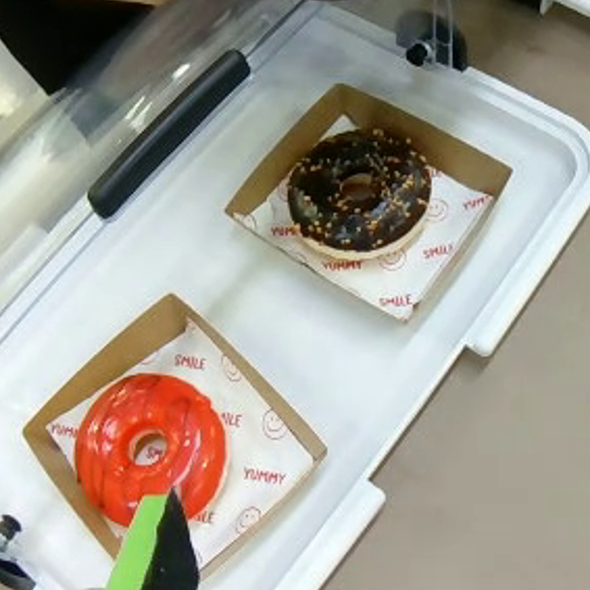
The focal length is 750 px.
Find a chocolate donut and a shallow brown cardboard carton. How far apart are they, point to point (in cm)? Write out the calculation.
Chocolate donut: at (361, 190), depth ≈ 48.4 cm
Shallow brown cardboard carton: at (165, 317), depth ≈ 45.5 cm
Offset across the image ≈ 14.5 cm
Depth offset = 48.4 - 45.5 = 2.9 cm
Total distance = √(offset across the image² + depth offset²) = √(14.5² + 2.9²) = 14.8 cm
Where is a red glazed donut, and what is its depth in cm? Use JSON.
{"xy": [142, 405], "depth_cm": 42.2}
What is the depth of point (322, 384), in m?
0.454
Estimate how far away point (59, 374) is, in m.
0.464
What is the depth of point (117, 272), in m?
0.496
